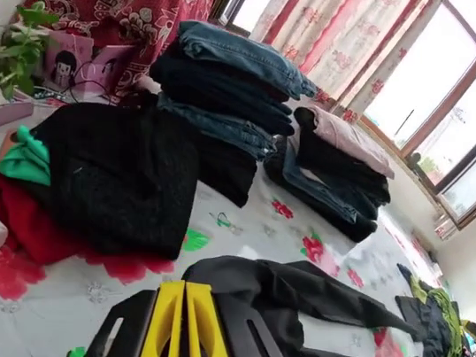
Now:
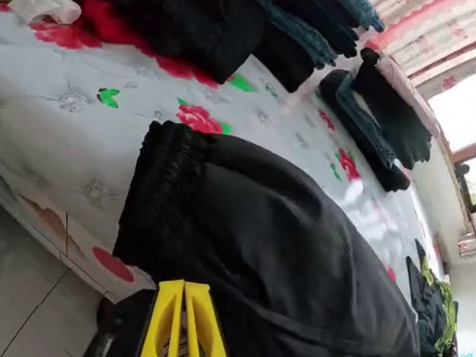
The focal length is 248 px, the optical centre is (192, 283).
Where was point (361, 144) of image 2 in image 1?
[321, 210]
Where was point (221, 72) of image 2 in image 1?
[172, 250]
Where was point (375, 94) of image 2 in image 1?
[322, 164]
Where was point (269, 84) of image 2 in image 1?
[220, 214]
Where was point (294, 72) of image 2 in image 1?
[239, 181]
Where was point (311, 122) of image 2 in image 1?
[270, 229]
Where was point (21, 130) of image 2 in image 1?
out of view
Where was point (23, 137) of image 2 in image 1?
out of view
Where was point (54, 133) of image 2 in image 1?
out of view
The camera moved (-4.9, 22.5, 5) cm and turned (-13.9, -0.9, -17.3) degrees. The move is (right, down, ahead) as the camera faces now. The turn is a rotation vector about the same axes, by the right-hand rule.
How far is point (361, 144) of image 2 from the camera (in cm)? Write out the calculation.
Same point in image 1: (321, 210)
Lens distortion: too large to triangulate
Depth ≈ 76.1 cm
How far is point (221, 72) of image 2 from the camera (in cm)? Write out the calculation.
Same point in image 1: (172, 250)
Lens distortion: too large to triangulate
Depth ≈ 36.2 cm
